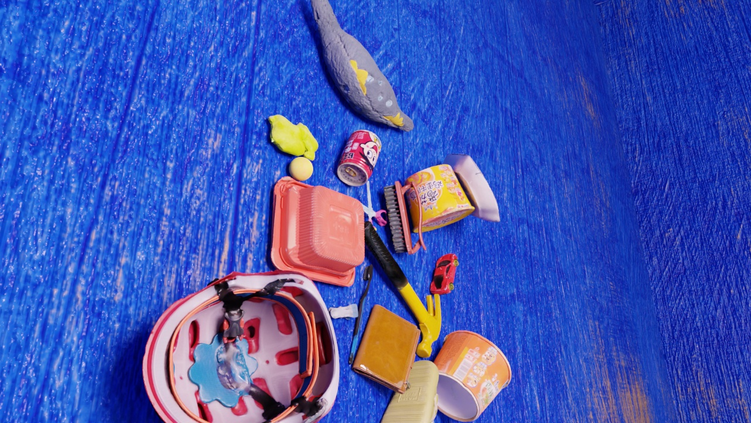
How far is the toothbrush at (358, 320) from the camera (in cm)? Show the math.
Opposite edges: (370, 264), (351, 364)
Physical size across the view ≈ 18.0 cm
Size in pixels = √((370 - 351)² + (364 - 264)²) = 102 px
Focal length ≈ 540 px
Depth = focal length · physical size / size in pixels = 540 · 18.0 / 102 = 95.3 cm
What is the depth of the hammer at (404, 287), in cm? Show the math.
Opposite edges: (368, 221), (430, 356)
Physical size across the view ≈ 28.7 cm
Size in pixels = √((430 - 368)² + (356 - 221)²) = 149 px
Depth = focal length · physical size / size in pixels = 540 · 28.7 / 149 = 104.0 cm
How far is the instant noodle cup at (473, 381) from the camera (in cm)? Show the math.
Opposite edges: (470, 331), (470, 421)
Physical size across the view ≈ 17.6 cm
Size in pixels = 421 - 331 = 90 px
Depth = focal length · physical size / size in pixels = 540 · 17.6 / 90 = 105.6 cm
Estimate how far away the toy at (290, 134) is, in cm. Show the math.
Opposite edges: (270, 128), (318, 147)
Physical size across the view ≈ 8.8 cm
Size in pixels = √((318 - 270)² + (147 - 128)²) = 52 px
Depth = focal length · physical size / size in pixels = 540 · 8.8 / 52 = 91.4 cm
